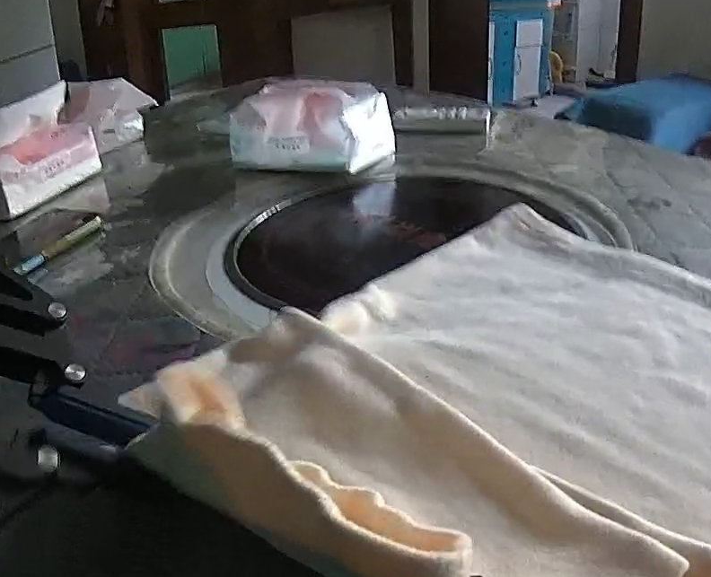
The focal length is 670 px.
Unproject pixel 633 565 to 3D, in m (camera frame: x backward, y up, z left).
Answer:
(-0.184, -0.086, -0.088)

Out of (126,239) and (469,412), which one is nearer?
(469,412)

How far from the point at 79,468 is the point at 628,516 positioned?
0.194 metres

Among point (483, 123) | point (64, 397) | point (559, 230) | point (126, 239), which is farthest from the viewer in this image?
point (483, 123)

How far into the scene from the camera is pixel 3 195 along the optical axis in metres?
0.564

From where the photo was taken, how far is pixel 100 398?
23.2 cm

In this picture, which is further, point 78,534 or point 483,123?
point 483,123

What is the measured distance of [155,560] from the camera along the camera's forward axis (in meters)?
0.226

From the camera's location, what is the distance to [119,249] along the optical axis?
48.6 cm

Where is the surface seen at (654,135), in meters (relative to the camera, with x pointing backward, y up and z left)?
(-1.325, 0.358, -0.629)

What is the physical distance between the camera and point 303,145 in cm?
56.3

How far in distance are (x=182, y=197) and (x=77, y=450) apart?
14.76 inches

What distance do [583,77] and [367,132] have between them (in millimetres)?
4374

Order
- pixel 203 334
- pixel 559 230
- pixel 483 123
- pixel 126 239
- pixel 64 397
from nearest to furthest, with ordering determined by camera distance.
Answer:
pixel 64 397 < pixel 203 334 < pixel 559 230 < pixel 126 239 < pixel 483 123

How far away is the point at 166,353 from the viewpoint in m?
0.351

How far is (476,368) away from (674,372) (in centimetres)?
9.7

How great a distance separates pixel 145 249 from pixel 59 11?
498.1cm

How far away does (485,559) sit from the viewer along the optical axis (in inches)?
7.86

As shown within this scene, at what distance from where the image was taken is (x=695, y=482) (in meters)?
0.227

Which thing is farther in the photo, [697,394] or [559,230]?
[559,230]

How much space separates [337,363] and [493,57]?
335.8 centimetres

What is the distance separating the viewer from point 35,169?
1.928 ft

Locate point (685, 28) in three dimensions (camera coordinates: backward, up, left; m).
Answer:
(-1.907, 0.916, -1.037)
